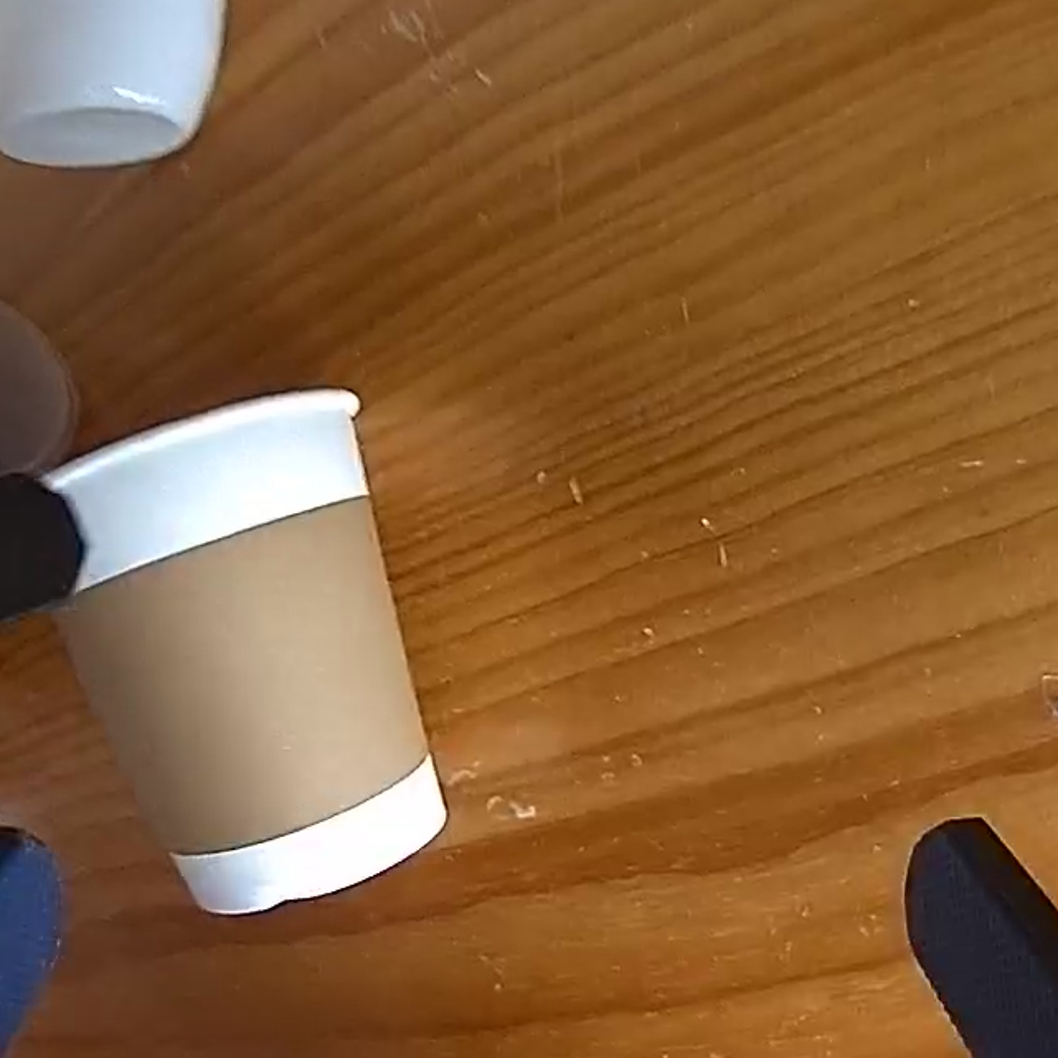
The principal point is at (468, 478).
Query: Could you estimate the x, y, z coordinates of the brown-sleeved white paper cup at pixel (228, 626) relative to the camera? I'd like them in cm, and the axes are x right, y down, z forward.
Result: (-4.2, 1.4, 16.0)
